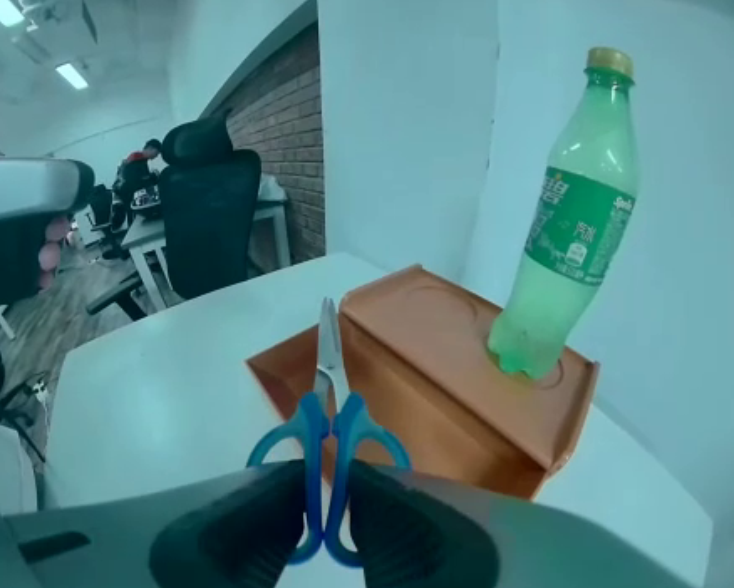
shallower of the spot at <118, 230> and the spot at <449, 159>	the spot at <449, 159>
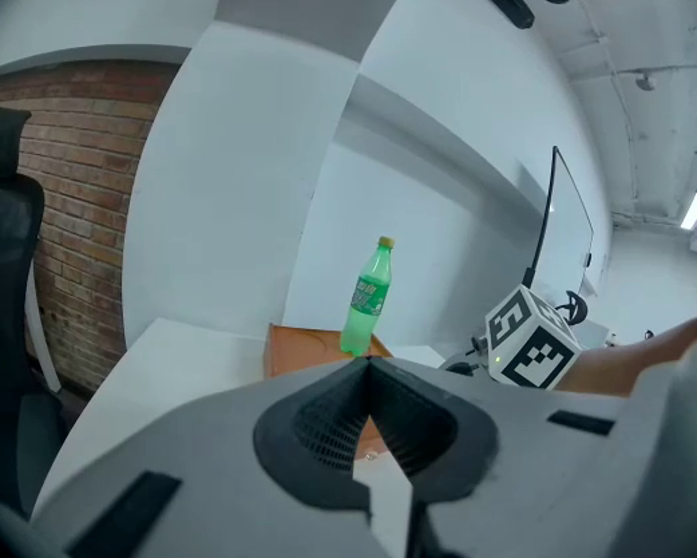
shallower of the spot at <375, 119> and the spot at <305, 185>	the spot at <305, 185>
